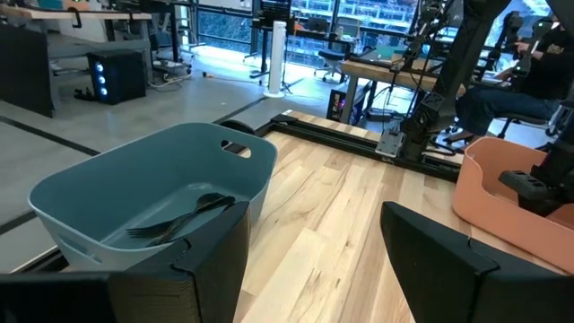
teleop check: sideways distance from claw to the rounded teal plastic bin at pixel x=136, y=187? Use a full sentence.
Lining my fingers up with the rounded teal plastic bin takes a sideways move of 0.234 m to the left.

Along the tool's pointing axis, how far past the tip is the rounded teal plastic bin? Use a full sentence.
The forward distance from the fingertips along the gripper's axis to the rounded teal plastic bin is 0.286 m.

